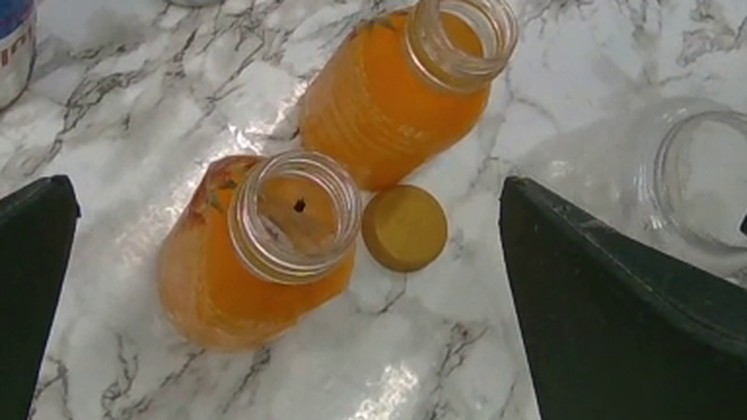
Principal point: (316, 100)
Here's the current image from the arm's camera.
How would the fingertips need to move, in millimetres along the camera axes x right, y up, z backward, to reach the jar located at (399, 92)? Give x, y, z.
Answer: (38, 22, -142)
